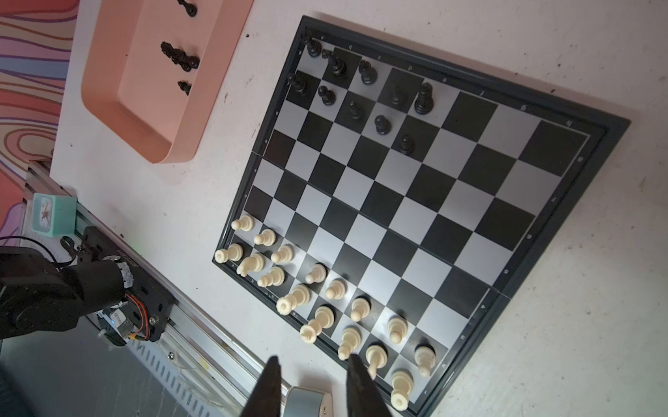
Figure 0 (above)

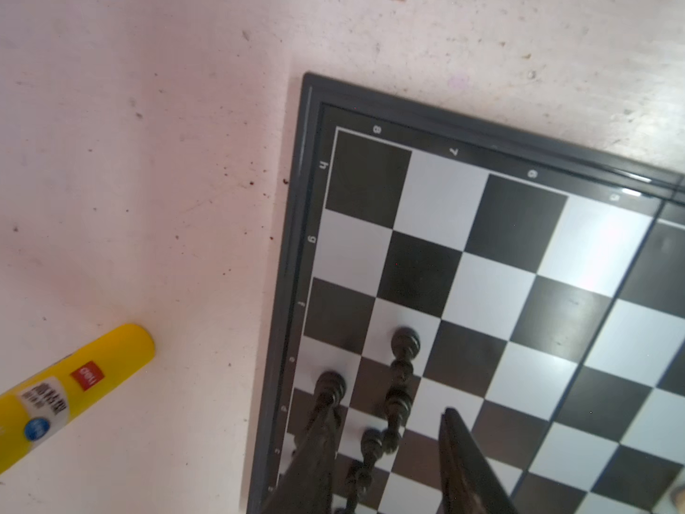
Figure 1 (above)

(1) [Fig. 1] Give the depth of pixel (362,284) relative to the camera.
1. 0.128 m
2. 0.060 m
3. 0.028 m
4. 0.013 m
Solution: 1
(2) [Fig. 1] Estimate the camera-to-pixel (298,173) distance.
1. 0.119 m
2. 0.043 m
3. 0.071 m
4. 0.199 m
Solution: 1
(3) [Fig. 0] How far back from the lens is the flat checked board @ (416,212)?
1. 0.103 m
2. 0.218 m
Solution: 2
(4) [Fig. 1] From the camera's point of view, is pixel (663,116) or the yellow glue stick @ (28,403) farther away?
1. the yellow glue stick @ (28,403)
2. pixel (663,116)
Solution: 1
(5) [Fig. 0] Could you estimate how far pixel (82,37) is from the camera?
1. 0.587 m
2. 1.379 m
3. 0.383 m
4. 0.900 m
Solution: 3
